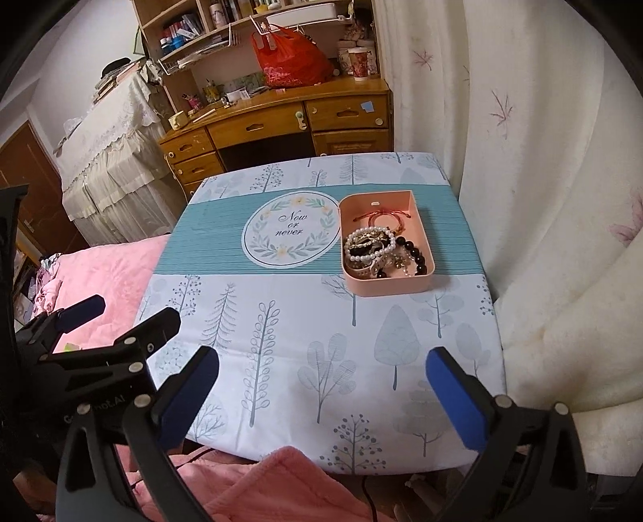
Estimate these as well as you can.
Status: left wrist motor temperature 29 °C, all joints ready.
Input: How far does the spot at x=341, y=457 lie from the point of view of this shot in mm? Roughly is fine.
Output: about 240 mm
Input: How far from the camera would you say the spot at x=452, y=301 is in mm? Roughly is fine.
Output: about 325 mm
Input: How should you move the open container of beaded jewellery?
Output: Keep it level so nothing spills.
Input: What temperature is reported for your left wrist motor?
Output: The left wrist motor is reported at 29 °C.
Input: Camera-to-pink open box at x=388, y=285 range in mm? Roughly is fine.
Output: about 327 mm
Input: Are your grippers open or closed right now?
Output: They are open.
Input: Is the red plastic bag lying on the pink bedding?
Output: No, the red plastic bag is on the wooden desk.
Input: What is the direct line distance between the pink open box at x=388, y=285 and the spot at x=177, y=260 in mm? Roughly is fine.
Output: about 442 mm
